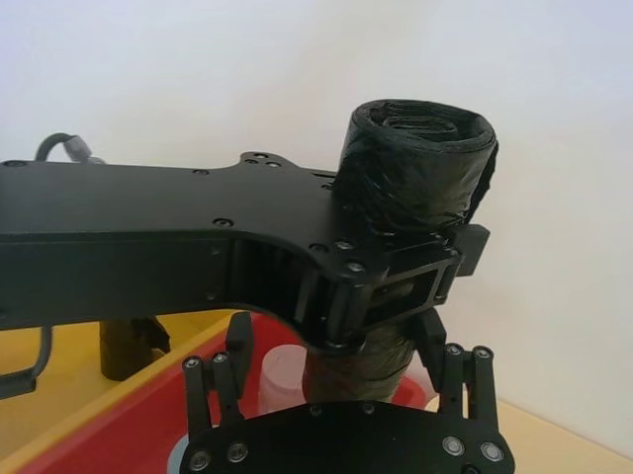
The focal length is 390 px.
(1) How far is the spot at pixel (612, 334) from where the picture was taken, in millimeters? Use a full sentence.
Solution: Looking through the camera, the spot at pixel (612, 334) is about 269 millimeters away.
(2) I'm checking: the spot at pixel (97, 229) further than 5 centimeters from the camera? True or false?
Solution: True.
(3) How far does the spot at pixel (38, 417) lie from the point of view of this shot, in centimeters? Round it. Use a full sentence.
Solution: The spot at pixel (38, 417) is at a depth of 33 centimeters.
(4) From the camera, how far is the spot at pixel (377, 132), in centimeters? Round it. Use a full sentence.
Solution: The spot at pixel (377, 132) sits 10 centimeters from the camera.
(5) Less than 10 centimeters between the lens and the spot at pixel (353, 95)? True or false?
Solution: False.
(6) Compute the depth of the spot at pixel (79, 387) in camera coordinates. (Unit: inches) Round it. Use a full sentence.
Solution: The distance between the lens and the spot at pixel (79, 387) is 14 inches.
